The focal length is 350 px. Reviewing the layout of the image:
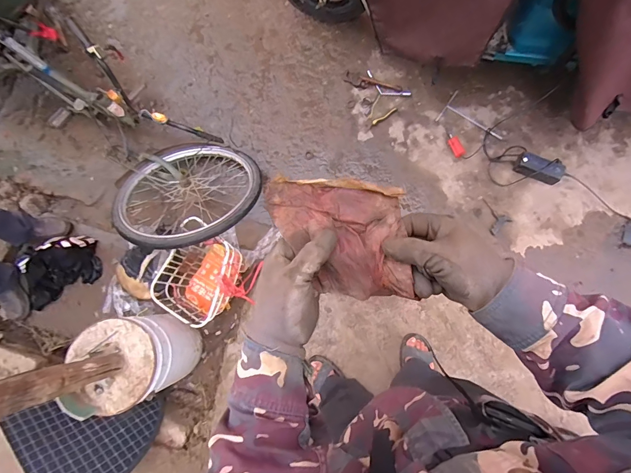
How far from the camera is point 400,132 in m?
1.58

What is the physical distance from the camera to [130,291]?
1.50m

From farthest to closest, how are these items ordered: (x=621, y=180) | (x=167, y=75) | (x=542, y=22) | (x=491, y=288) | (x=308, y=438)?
(x=167, y=75) → (x=621, y=180) → (x=542, y=22) → (x=308, y=438) → (x=491, y=288)

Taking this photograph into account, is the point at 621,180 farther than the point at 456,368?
Yes

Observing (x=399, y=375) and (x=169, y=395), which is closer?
(x=399, y=375)

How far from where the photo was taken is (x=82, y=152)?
5.670 ft

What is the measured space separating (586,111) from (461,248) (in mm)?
1264

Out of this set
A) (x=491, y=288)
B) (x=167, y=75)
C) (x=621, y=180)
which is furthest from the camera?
(x=167, y=75)

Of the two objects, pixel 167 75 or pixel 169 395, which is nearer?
pixel 169 395

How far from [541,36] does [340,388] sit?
144.5 centimetres

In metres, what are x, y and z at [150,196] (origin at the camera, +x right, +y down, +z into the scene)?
(-0.667, -0.164, 1.519)

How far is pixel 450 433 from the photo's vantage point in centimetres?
40.3

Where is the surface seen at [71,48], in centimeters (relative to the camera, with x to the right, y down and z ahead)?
(-114.7, -89.2, 179.6)

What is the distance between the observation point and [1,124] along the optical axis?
1773 mm

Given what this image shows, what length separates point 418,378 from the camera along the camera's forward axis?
3.886 ft

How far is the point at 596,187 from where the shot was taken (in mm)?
1421

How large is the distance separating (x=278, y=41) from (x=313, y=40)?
0.542ft

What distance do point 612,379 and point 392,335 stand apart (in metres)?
1.06

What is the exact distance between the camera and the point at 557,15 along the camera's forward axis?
102.2 cm

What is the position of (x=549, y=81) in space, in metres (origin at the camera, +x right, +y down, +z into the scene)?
(1.004, -0.663, 1.431)

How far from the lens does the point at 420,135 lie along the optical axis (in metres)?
1.58

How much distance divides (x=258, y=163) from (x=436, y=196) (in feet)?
2.66

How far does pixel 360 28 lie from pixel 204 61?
0.75 metres
